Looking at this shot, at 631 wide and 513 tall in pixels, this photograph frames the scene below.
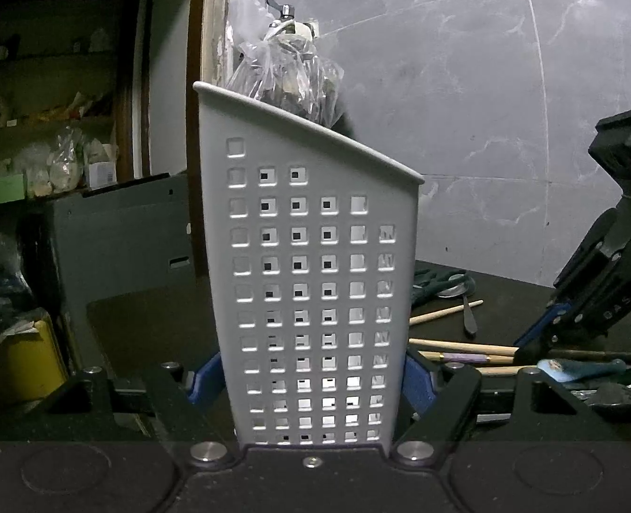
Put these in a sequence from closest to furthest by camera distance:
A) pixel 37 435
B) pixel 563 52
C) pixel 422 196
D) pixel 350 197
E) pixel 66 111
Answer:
1. pixel 37 435
2. pixel 350 197
3. pixel 563 52
4. pixel 422 196
5. pixel 66 111

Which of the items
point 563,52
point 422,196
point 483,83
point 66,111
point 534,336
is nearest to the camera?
point 534,336

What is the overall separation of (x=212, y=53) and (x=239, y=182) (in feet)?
2.544

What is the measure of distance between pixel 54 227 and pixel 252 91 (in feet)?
2.408

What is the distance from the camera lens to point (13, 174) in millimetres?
1223

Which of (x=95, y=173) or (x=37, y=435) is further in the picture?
(x=95, y=173)

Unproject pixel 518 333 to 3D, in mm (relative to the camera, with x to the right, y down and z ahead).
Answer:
(190, 71, 286)

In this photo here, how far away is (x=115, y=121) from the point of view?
155.1 centimetres

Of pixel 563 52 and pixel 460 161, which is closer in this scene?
pixel 563 52

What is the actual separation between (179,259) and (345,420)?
105.3 cm

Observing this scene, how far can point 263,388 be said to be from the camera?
11.2 cm

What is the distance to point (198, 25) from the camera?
0.693 m

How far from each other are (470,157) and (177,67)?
49.69 inches

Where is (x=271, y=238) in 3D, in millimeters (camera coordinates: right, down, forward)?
(-12, -5, 97)

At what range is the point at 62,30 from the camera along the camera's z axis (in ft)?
3.970

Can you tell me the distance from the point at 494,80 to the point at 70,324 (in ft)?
3.909

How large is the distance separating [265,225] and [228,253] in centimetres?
1.3

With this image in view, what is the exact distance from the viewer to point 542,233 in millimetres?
396

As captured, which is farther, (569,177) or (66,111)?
(66,111)

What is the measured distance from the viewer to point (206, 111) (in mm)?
83

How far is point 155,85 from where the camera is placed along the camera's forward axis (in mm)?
1450

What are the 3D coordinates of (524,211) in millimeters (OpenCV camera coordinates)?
(279, -61, 412)

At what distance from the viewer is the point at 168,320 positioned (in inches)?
13.14
